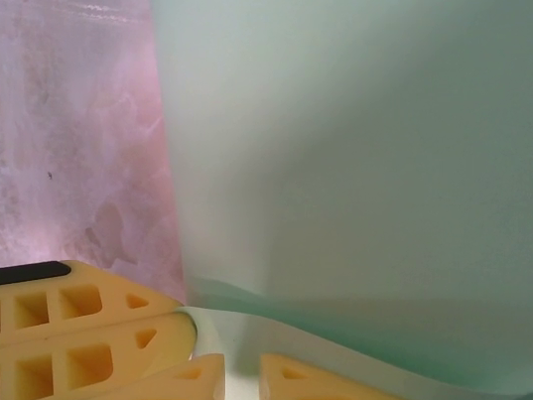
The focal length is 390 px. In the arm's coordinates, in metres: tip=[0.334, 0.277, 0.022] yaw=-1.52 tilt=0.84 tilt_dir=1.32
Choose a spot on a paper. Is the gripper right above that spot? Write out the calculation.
Paper: at (237, 334)
Where the gripper would land: (253, 366)
Offset right in the picture ~ -0.006 m
Offset up in the picture ~ 0.006 m
Picture right, in the arm's axes = (cos(yaw), sin(yaw)) = (cos(-1.52), sin(-1.52)) = (0.051, -0.999)
Picture up, in the arm's axes = (-sin(yaw), cos(yaw)) = (0.999, 0.051)
Move = offset right * picture right + offset up * picture up = -0.006 * (0.051, -0.999) + 0.006 * (0.999, 0.051) = (0.006, 0.006) m
Target = tip + move = (0.334, 0.277) + (0.006, 0.006) = (0.340, 0.283) m
Distance to move = sqrt(0.006**2 + 0.006**2) = 0.008 m
Lined up (within 0.02 m)? 0.008 < 0.02, so yes
